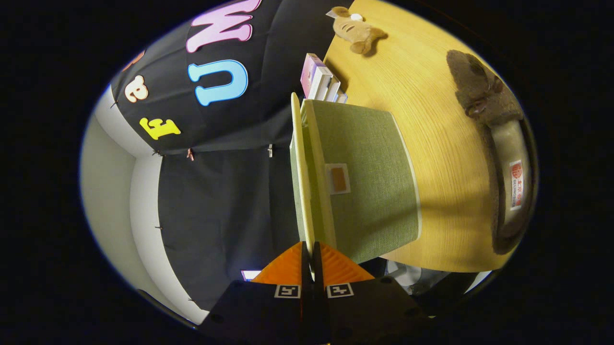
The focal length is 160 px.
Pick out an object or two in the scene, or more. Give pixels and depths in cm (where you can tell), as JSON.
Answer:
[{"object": "green box", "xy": [369, 187], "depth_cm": 19.7}, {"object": "lid", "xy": [301, 172]}, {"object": "table", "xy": [432, 119], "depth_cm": 17.1}]

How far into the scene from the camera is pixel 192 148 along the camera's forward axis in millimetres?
991

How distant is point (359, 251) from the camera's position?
0.572 feet

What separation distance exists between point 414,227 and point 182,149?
4.964 feet

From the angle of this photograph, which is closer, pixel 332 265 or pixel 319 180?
pixel 332 265

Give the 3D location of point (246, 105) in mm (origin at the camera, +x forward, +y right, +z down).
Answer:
(745, -363, -476)

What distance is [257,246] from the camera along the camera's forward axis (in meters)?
0.902

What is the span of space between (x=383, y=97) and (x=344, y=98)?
0.531 ft

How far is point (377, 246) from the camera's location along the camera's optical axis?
18.3 cm

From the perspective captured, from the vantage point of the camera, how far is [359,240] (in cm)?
17.8

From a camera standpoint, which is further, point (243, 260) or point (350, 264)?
point (243, 260)

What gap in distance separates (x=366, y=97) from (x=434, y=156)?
242mm

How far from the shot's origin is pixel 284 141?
1.063m

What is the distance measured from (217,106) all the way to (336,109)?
32.29 inches

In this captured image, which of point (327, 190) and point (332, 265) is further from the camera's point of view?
point (327, 190)

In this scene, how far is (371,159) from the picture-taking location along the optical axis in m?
0.208

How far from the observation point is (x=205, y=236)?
844 millimetres

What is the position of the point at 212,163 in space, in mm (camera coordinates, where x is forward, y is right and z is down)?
(1012, -737, -129)
